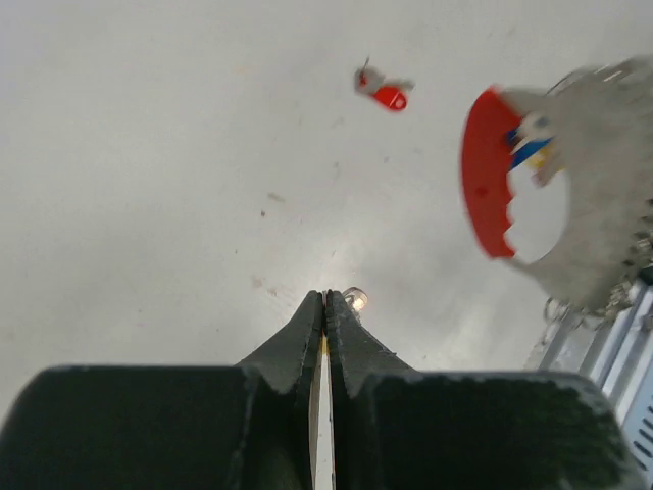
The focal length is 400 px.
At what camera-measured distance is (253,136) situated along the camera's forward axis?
322 millimetres

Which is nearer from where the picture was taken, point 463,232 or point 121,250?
point 121,250

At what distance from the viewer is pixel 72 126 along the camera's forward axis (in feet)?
0.992

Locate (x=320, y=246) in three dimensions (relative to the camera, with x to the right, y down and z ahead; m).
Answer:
(-0.005, -0.002, 0.307)

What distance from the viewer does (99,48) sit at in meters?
0.322

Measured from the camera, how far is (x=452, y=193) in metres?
0.336

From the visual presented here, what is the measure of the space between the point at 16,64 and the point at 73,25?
5.5 cm

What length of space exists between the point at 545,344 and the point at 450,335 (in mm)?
83

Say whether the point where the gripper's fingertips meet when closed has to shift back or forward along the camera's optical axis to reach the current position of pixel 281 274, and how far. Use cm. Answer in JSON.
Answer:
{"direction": "forward", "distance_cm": 14.7}

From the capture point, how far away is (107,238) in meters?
0.285

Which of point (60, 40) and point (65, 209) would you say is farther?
point (60, 40)

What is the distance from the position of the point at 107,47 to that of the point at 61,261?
18.0 centimetres

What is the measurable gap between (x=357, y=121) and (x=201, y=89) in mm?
131

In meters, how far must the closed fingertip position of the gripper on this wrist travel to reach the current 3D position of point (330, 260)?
0.156

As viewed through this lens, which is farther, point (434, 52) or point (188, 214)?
point (434, 52)

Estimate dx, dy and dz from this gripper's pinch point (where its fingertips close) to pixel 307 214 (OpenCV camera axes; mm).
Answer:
(-15, -45, 162)

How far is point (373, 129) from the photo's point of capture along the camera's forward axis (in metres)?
0.340

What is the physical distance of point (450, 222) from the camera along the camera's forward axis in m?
0.328

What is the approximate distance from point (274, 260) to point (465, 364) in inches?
6.44

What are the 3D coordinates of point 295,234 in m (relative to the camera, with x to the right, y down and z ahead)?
(-0.024, -0.011, 0.306)

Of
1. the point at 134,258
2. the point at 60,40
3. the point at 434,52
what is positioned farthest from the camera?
the point at 434,52

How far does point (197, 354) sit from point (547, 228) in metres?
0.300

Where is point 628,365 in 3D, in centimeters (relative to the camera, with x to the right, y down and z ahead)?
(24.6, 9.6, 32.4)

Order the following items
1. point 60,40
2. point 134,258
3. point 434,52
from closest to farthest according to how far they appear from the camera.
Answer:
1. point 134,258
2. point 60,40
3. point 434,52

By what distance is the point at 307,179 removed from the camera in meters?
0.319

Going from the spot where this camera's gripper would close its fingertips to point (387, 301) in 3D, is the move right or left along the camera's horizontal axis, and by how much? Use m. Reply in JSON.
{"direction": "right", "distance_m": 0.045}

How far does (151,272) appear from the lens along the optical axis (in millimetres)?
284
